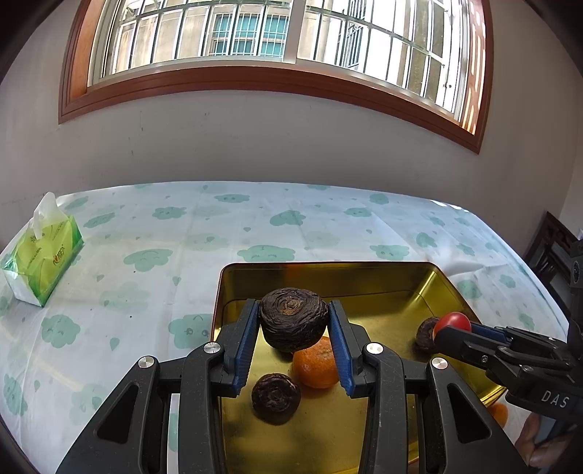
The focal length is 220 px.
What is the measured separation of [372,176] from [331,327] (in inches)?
24.94

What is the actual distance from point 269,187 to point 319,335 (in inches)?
15.95

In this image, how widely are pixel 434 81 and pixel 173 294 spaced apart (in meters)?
1.17

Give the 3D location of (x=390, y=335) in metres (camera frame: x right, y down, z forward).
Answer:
(0.100, 0.090, 0.201)

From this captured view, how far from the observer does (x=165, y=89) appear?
400mm

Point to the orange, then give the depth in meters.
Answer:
[315,365], 0.141 meters

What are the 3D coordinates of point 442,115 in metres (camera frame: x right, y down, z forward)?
(0.572, -0.503, 0.603)

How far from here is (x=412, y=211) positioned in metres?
0.49

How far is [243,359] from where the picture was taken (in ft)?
0.26

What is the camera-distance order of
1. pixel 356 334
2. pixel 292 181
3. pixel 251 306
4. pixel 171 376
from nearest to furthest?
pixel 171 376, pixel 356 334, pixel 251 306, pixel 292 181

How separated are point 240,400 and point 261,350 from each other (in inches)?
1.97

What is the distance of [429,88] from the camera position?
2.149 ft

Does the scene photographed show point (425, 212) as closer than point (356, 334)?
No

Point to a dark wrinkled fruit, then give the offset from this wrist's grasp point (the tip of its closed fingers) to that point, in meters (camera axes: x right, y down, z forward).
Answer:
[293,318], offset (0.001, 0.000, -0.024)

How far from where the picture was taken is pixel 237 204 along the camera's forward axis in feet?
1.27

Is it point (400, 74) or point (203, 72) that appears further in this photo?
point (400, 74)

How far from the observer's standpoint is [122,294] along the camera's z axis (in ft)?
0.62

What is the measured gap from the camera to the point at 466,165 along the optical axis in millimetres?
648

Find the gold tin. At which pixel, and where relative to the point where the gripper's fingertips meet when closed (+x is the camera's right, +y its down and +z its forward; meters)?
(452,288), offset (0.174, 0.010, 0.066)

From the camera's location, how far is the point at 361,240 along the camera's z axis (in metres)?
0.35
